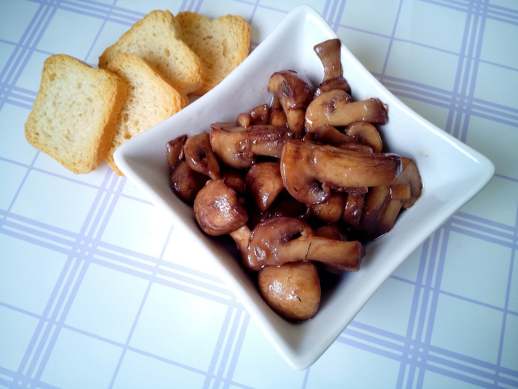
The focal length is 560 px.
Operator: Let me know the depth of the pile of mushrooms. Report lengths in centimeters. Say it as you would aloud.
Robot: Twenty-three centimetres
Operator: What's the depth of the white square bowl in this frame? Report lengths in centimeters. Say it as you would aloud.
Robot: Twenty-six centimetres
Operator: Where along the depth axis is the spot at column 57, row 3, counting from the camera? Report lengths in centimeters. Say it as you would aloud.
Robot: Thirty-eight centimetres
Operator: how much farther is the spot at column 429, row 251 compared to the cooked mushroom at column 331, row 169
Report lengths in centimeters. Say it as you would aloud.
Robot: Seven centimetres
